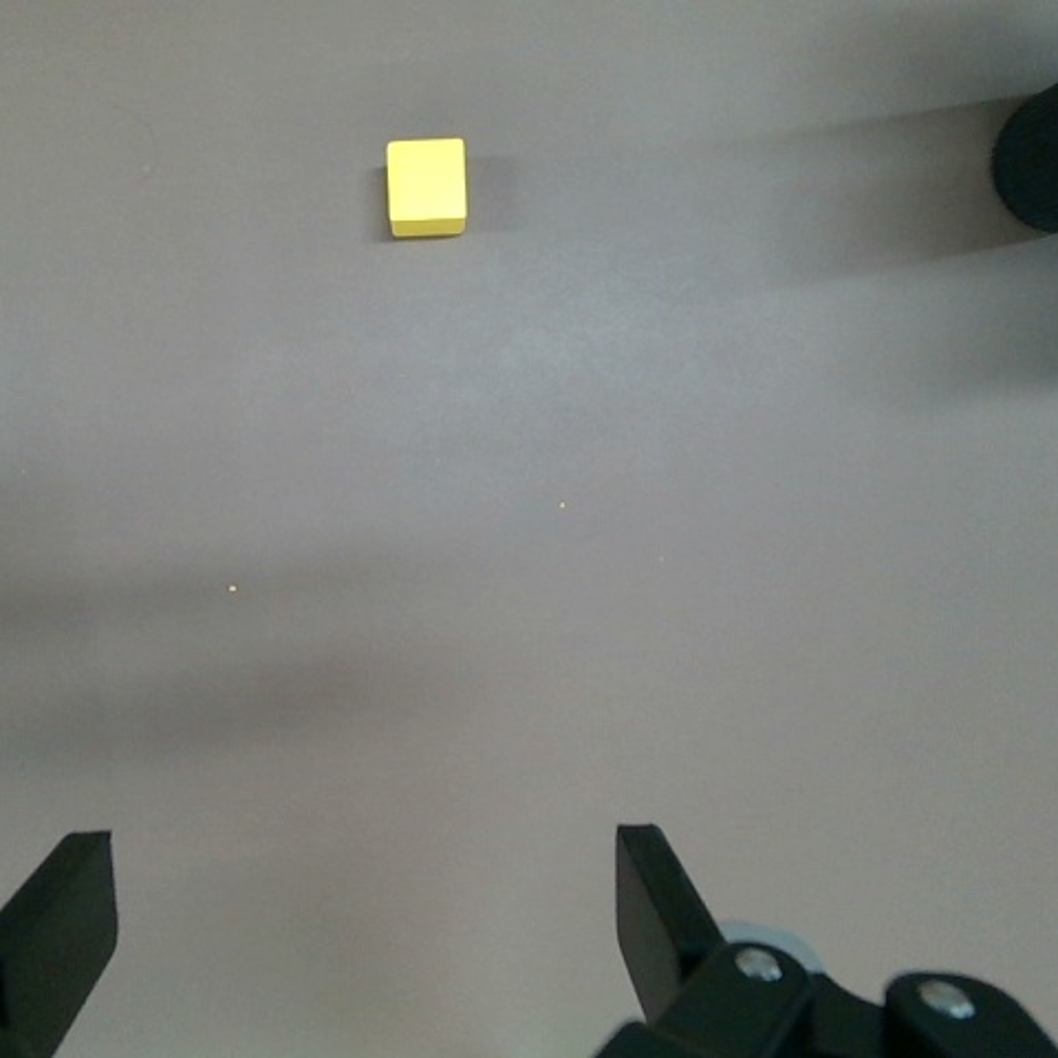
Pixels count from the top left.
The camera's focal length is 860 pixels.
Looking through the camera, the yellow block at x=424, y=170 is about 54.1 cm away.
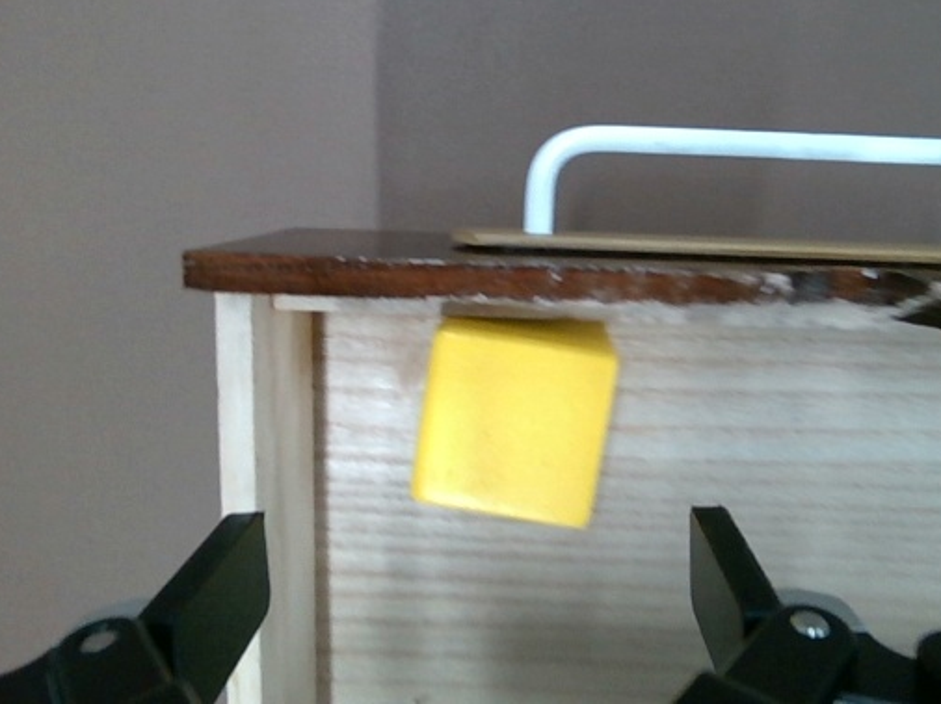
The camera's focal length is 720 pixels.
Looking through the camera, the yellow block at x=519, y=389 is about 17.9 cm away.
